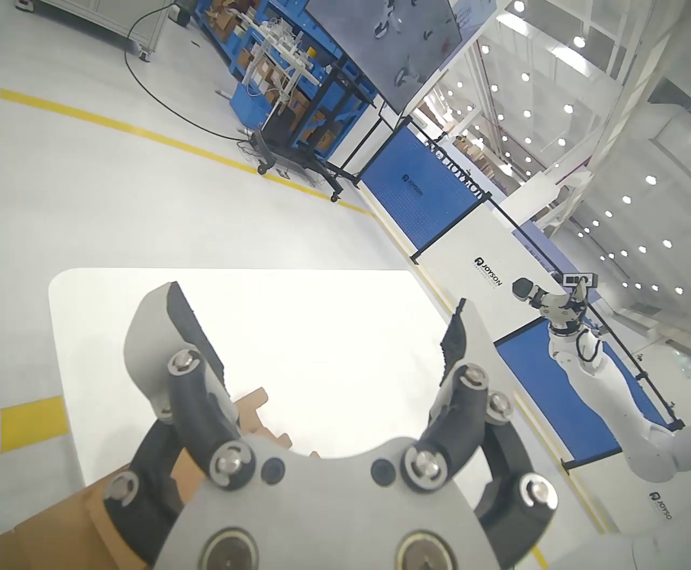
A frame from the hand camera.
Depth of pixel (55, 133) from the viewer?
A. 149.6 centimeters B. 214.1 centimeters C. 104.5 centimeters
C
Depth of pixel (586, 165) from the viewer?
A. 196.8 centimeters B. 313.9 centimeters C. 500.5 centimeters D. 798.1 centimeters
C
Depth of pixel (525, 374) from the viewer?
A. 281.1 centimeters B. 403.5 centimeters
A
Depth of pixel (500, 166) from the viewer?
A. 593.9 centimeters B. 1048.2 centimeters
A
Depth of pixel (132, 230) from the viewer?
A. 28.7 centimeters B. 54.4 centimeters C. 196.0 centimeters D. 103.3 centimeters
D
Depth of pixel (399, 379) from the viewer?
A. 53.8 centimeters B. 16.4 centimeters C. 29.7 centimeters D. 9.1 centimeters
A
